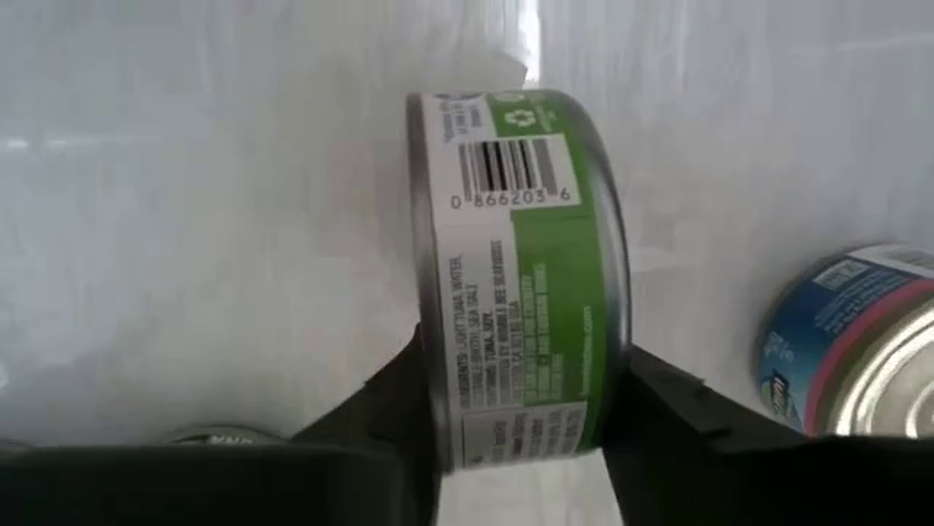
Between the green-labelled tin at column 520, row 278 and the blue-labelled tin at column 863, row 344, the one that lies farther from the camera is the blue-labelled tin.
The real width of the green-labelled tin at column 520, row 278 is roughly 3.2 cm.
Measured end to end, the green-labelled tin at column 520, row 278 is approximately 6.5 cm.
